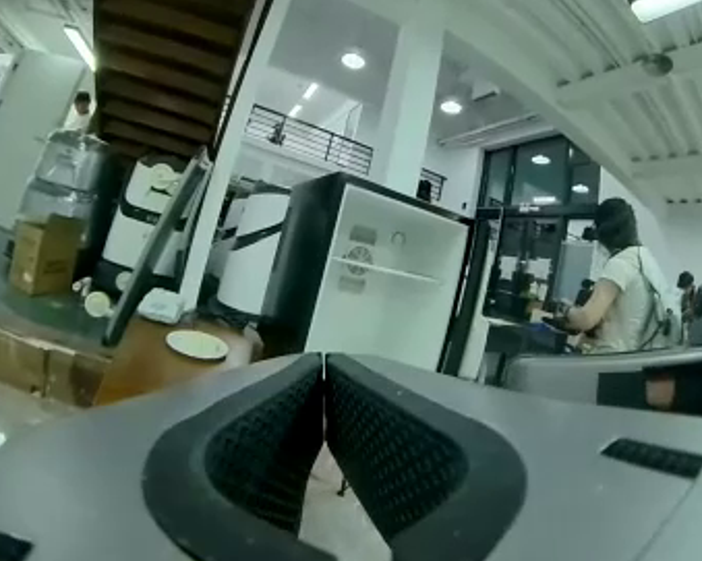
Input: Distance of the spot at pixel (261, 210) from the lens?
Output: 2.12 m.
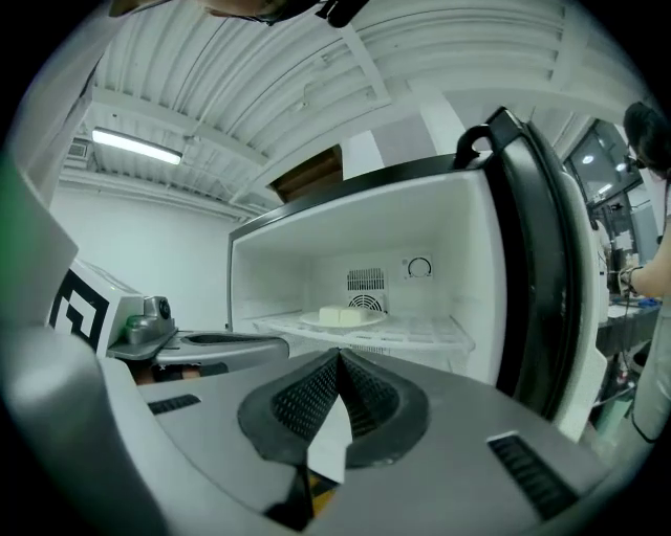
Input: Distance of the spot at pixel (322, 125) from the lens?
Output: 1.64 m.
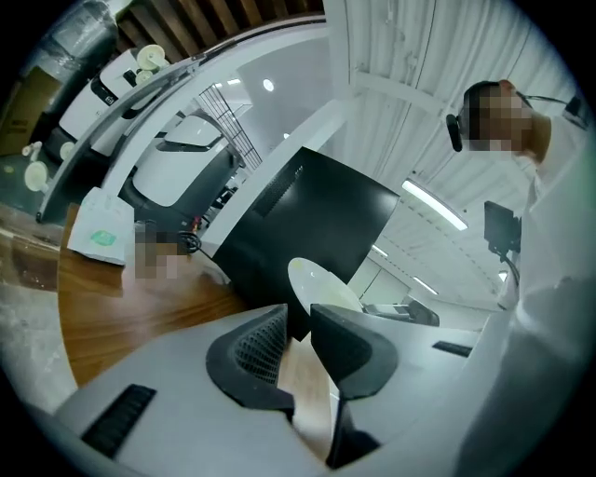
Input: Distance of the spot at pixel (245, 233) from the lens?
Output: 0.42 m.
